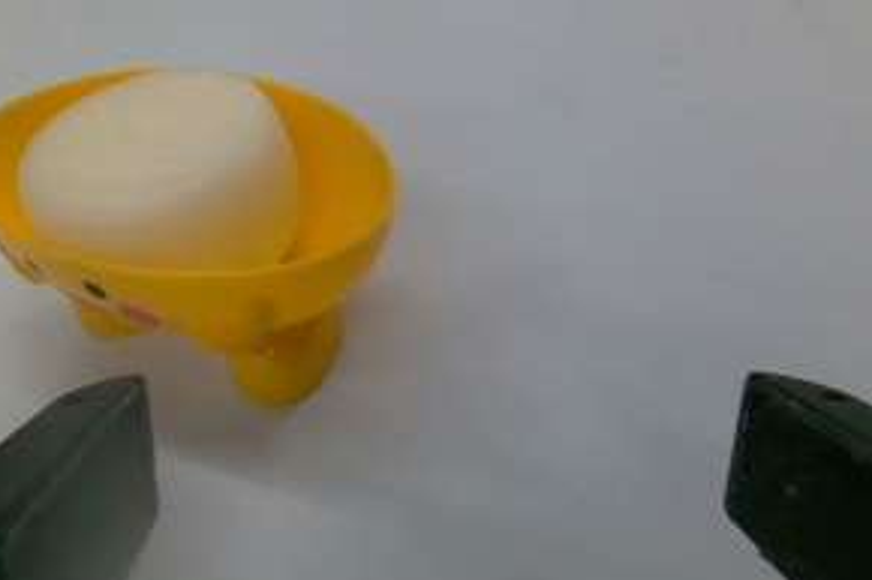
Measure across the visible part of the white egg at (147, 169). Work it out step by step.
Real span ~ 6.9 cm
Endpoints: (19, 169), (299, 169)
Span in the image = 299 - 19 = 280 px
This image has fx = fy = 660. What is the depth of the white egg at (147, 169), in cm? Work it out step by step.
Depth = focal length * real span / span in the image = 660 * 6.9 / 280 = 16.3 cm
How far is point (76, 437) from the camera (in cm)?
7.7
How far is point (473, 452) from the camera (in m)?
0.163
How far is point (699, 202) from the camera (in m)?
0.209
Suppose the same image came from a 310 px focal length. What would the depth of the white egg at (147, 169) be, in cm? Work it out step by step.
Depth = focal length * real span / span in the image = 310 * 6.9 / 280 = 7.6 cm
